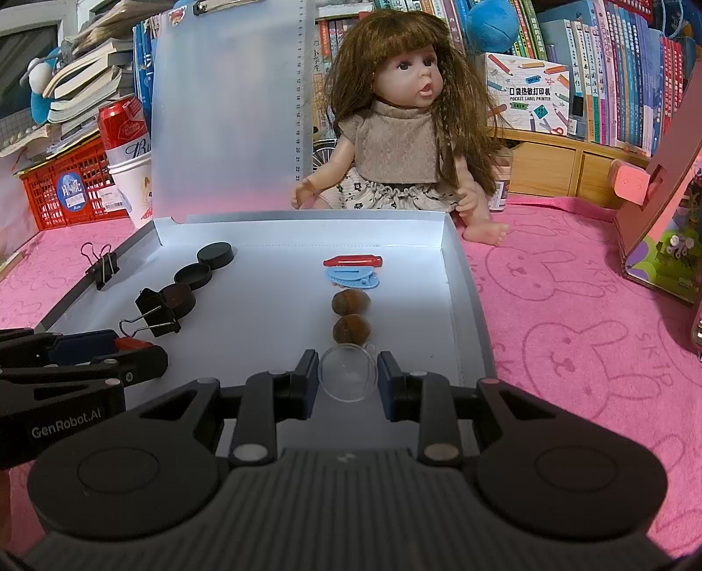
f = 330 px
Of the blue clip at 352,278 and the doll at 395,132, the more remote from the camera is the doll.
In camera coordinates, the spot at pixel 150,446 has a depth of 2.0 inches.
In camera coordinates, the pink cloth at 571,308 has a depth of 8.0 inches.
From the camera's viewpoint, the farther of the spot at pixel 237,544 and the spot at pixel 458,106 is the spot at pixel 458,106.
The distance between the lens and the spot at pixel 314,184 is 12.6 inches.
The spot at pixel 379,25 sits 8.8 inches from the camera.
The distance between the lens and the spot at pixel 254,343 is 7.6 inches.
